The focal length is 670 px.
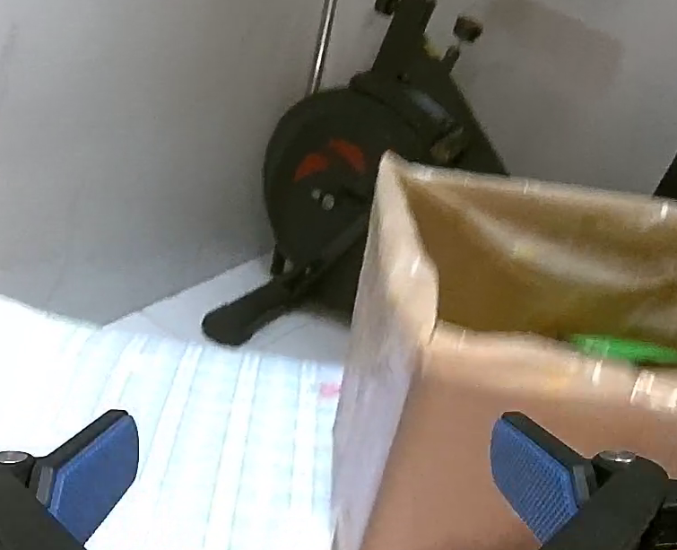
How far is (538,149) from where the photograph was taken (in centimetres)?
137.7

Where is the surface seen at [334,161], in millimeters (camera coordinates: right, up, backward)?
(-7, 232, -1352)

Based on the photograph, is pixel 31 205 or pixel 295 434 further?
pixel 31 205

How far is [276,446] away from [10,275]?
2.797 feet

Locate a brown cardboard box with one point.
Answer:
(558, 426)

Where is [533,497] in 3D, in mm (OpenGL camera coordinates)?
(35, -39, -110)

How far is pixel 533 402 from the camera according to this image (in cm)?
21.9

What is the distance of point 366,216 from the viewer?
4.318 ft

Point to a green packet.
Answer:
(626, 349)

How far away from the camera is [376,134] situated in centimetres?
126.7

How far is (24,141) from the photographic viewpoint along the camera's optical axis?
1026 millimetres

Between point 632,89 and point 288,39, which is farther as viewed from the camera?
point 288,39

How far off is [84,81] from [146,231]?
1.198 ft

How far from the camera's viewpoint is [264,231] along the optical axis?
165.8 cm

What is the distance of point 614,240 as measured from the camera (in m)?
0.388

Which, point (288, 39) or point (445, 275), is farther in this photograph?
point (288, 39)

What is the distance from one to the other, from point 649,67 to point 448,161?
459 mm

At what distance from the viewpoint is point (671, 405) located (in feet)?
0.702

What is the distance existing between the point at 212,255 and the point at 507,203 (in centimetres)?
121.8

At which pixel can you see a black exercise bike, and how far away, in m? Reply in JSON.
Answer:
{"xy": [415, 123], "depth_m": 1.212}

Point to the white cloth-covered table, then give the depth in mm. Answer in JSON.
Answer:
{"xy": [228, 426], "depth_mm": 470}
